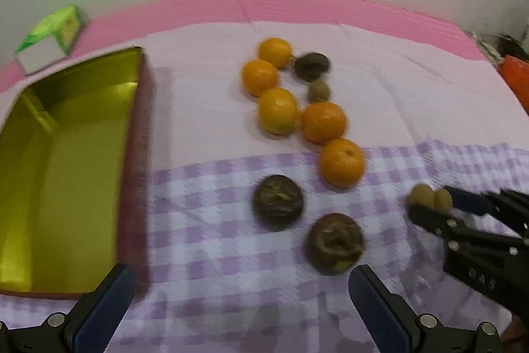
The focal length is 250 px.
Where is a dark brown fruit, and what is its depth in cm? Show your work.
Pixel: (278, 199)
Edge pixels: (259, 183), (296, 220)
Span in pixels = √((296 - 259)² + (220 - 183)²) = 52 px
True span ≈ 3.7 cm
Depth = focal length · true span / span in pixels = 250 · 3.7 / 52 = 17.8 cm
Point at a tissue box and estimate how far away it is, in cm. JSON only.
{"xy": [51, 41], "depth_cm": 26.9}
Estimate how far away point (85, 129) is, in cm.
23.0
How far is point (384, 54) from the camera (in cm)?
29.3
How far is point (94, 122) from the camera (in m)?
0.234
